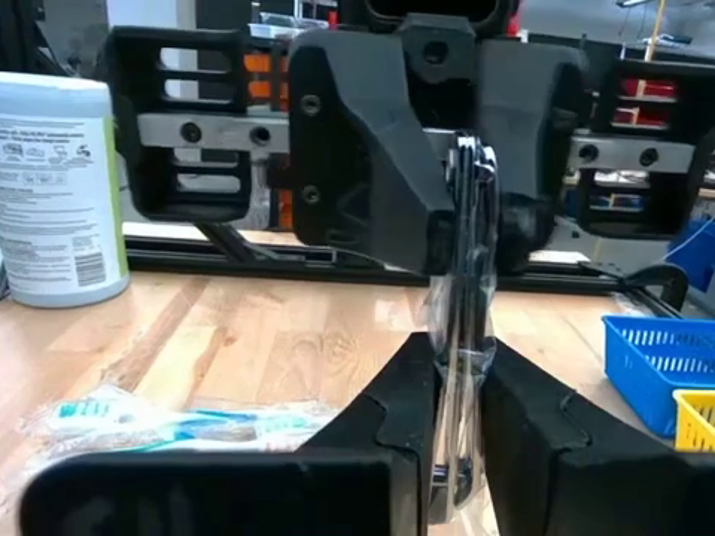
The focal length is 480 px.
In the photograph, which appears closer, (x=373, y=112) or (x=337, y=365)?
(x=373, y=112)

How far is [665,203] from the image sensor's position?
0.154 metres

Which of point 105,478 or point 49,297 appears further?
point 49,297

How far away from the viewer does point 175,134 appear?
0.150 metres

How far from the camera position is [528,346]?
1.550ft

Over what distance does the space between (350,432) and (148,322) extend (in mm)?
458

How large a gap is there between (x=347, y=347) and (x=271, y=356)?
7.0 centimetres

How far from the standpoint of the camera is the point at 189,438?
12.01 inches

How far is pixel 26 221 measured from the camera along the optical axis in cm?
45.8

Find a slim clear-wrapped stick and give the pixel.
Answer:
(462, 283)

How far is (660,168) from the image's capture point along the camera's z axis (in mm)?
148

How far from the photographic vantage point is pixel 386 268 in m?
0.597

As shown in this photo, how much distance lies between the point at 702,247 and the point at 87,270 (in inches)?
124.53

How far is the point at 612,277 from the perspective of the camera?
61.6 cm

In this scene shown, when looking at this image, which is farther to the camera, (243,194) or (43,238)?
(43,238)

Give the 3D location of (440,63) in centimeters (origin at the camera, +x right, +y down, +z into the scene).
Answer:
(2.6, -6.4, 14.8)

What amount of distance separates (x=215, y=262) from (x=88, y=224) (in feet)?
0.464

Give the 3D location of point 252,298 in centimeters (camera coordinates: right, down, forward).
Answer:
(-11.3, 3.3, 53.6)
